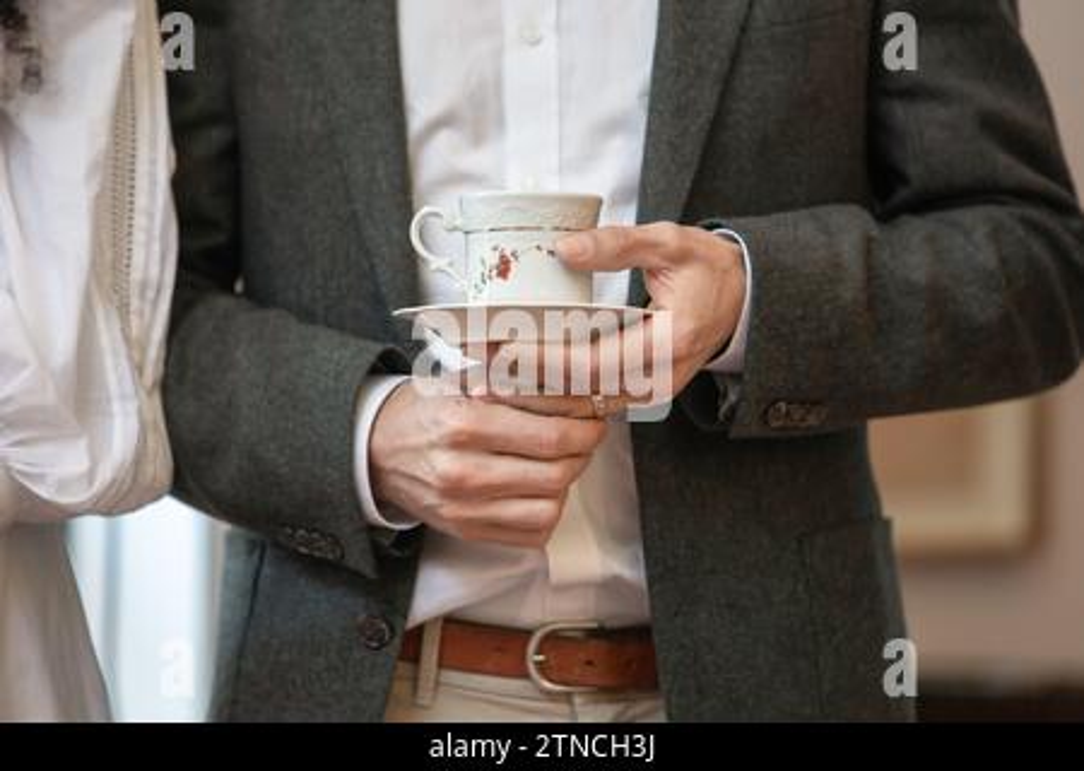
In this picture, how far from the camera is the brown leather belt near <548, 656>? 1.72 metres
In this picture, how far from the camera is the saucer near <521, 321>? 1.55 metres
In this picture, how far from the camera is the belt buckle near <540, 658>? 1.72 metres
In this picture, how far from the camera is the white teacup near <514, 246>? 1.56 metres
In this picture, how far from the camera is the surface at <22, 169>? 1.62 metres
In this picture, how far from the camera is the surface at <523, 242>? 1.56 metres
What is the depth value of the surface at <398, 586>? 1.72 metres
